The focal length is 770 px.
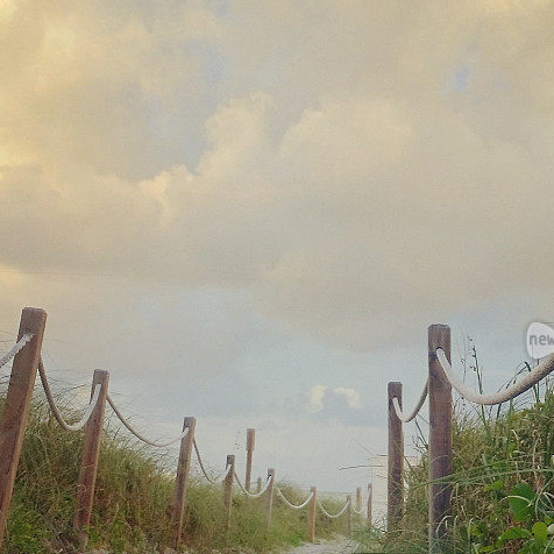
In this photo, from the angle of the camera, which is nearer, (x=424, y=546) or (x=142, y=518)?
(x=424, y=546)

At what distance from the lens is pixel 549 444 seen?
10.6 feet

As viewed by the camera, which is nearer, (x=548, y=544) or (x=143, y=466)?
(x=548, y=544)

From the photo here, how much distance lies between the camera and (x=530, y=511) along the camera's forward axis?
2999 mm

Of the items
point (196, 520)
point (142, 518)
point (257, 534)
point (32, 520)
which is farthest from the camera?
point (257, 534)

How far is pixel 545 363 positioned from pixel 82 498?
5.36 meters

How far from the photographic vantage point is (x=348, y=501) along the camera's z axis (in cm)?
1553

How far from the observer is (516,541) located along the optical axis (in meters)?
3.24

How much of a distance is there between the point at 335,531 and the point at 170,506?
11533mm

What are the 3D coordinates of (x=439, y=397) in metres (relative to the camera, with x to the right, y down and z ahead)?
(1.02, 0.76, 4.74)

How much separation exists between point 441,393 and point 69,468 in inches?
152

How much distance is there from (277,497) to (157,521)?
29.1 feet

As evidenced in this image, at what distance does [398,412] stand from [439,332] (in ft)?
4.88

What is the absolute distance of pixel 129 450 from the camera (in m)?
8.45

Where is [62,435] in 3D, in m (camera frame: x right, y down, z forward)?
(-1.97, 1.46, 7.06)

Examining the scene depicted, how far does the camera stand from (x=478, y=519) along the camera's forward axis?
12.5 feet

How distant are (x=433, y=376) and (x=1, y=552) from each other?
3.12 metres

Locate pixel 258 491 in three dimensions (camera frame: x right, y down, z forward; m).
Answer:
(-0.33, 3.96, 13.92)

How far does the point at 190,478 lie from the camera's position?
10287mm

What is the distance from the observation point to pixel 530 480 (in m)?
3.35

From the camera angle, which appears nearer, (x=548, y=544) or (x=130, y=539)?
(x=548, y=544)

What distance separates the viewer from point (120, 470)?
8117 mm

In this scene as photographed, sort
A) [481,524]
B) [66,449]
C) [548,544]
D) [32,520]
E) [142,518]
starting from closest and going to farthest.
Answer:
[548,544] < [481,524] < [32,520] < [66,449] < [142,518]
